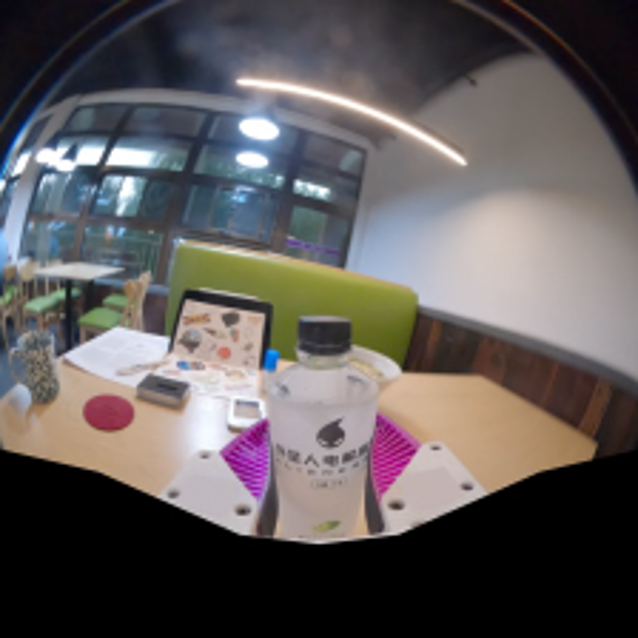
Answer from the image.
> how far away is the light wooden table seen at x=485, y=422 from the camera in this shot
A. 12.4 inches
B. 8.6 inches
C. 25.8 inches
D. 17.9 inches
D
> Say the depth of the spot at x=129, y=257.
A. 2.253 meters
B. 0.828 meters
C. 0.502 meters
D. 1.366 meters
A
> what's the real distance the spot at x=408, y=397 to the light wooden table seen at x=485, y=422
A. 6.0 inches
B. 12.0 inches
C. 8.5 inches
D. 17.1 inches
C
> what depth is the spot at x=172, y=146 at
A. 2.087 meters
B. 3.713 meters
A
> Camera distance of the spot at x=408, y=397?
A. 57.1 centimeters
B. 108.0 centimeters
A
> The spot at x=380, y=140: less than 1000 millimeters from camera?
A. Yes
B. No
B
